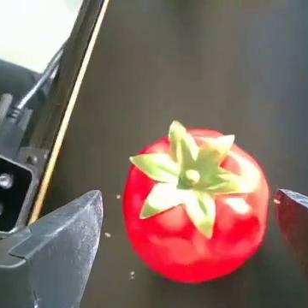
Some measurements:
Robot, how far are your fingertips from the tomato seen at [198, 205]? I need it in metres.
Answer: 0.004 m.
